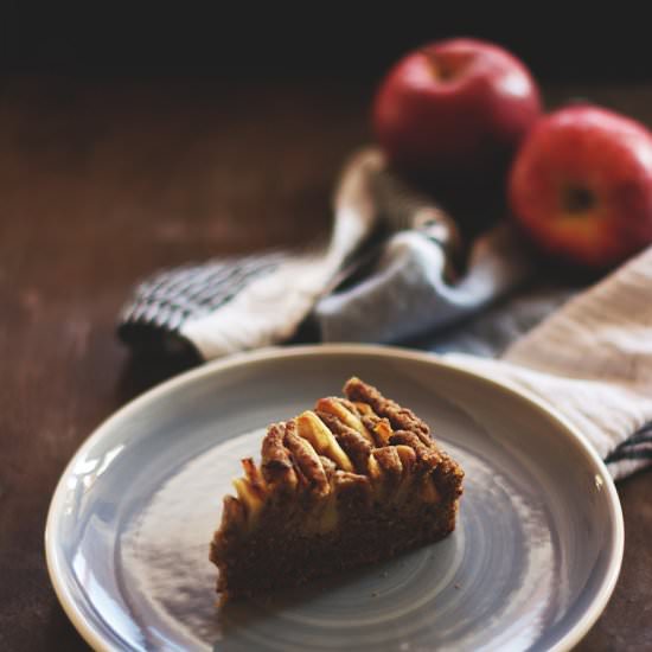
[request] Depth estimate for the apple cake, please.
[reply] Around 53.4 cm.
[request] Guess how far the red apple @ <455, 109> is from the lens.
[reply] Around 74.8 cm.
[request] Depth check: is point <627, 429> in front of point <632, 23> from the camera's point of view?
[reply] Yep.
